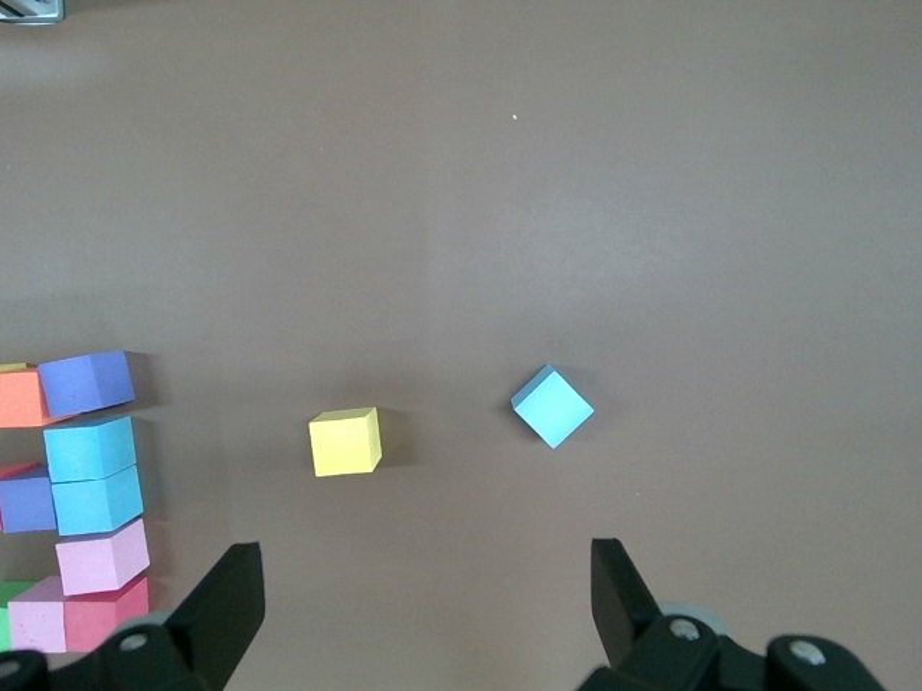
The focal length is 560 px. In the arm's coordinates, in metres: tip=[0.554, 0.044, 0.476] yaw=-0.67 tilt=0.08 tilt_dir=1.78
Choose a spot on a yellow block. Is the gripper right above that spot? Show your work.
Yellow block: at (343, 435)
Going straight down, the gripper lands at: (476, 371)
Gap right in the picture ≈ -0.139 m
Gap up in the picture ≈ -0.061 m
Picture right, in the arm's axes = (cos(yaw), sin(yaw)) = (cos(-0.67), sin(-0.67)) = (0.784, -0.621)
Picture up, in the arm's axes = (-sin(yaw), cos(yaw)) = (0.621, 0.784)
Move = gap right · picture right + gap up · picture up = -0.139 · (0.784, -0.621) + (-0.061) · (0.621, 0.784) = (-0.147, 0.038) m
Target = tip + move = (0.554, 0.044) + (-0.147, 0.038) = (0.407, 0.082) m
Length of the move = √((-0.147)² + 0.038²) = 0.152 m
Lined up (within 0.02 m)? 0.152 ≥ 0.02, so no
